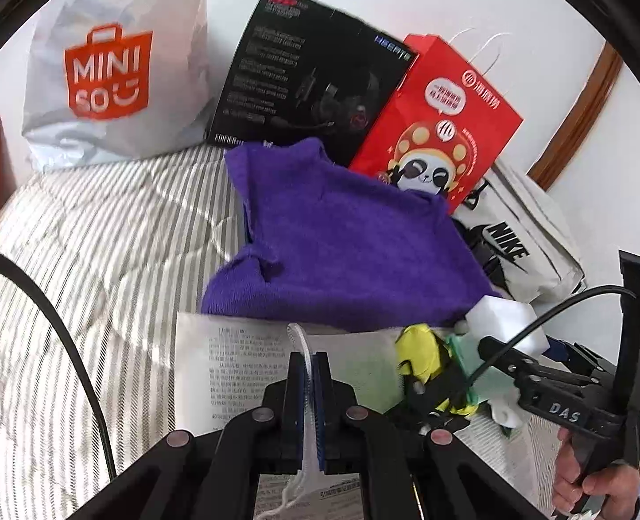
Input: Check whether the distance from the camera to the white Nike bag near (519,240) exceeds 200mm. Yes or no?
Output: Yes.
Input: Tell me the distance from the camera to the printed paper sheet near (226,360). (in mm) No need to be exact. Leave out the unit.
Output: 150
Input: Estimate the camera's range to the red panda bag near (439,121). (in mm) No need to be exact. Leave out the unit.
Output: 343
